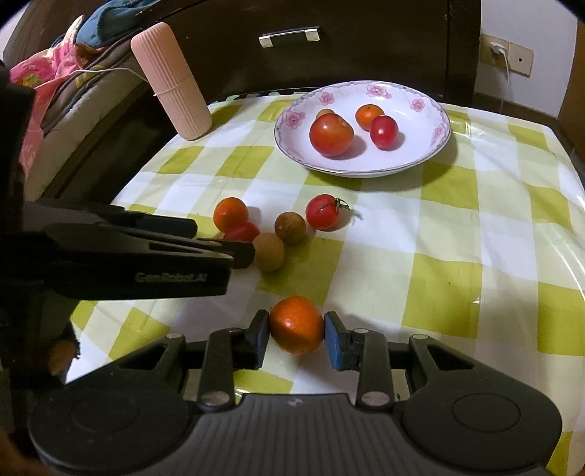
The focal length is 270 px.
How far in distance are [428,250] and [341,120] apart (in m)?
0.141

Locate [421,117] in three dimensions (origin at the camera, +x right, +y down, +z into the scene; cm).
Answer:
(13.9, -15.2, 25.2)

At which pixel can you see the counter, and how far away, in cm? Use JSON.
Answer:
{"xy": [475, 234], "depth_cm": 18.5}

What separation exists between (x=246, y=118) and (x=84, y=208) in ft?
0.912

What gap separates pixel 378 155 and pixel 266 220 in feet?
0.417

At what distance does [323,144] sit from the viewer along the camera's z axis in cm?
23.9

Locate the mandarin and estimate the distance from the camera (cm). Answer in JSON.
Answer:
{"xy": [297, 325], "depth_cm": 13.0}

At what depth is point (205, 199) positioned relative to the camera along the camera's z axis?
280mm

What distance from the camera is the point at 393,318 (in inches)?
6.82

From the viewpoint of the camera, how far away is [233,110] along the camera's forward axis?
385 millimetres

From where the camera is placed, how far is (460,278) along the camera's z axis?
17.2 cm

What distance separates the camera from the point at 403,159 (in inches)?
9.29

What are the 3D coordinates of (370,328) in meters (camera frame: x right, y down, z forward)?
(0.051, 0.049, 0.174)

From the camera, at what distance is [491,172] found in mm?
208

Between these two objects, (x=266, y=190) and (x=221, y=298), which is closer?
(x=221, y=298)

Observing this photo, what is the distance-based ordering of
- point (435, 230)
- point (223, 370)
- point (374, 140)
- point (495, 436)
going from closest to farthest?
1. point (495, 436)
2. point (223, 370)
3. point (435, 230)
4. point (374, 140)

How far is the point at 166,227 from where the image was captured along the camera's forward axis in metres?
0.192

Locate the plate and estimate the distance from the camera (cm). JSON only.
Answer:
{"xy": [435, 145], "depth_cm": 21.0}

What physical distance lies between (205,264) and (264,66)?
1.286ft

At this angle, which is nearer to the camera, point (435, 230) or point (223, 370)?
point (223, 370)
